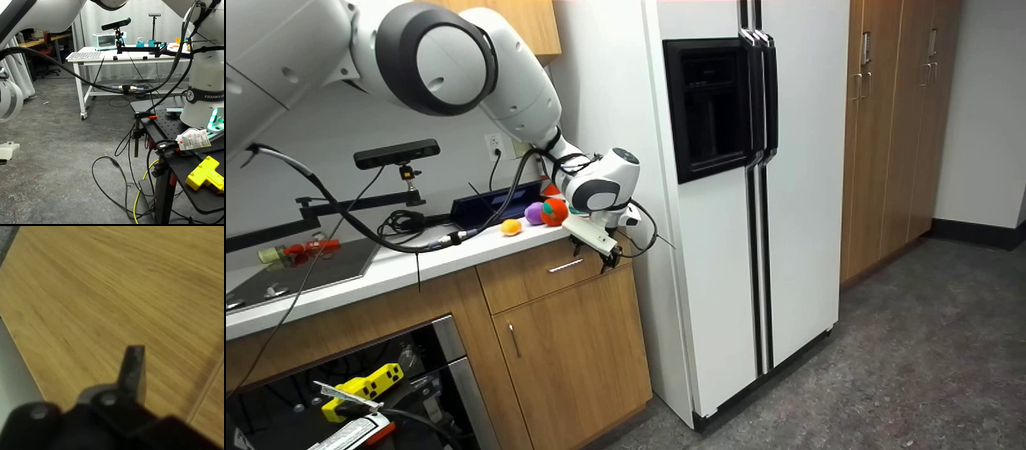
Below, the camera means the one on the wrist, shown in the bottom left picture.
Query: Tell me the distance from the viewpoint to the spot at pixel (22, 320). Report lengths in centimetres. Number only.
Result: 61
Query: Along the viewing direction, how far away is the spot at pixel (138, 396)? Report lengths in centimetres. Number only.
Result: 13
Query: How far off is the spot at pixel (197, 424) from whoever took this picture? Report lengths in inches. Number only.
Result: 11
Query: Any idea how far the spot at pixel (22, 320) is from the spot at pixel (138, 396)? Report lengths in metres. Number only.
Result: 0.50
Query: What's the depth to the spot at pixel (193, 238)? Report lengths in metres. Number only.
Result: 0.33
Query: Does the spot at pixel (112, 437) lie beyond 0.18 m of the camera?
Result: no
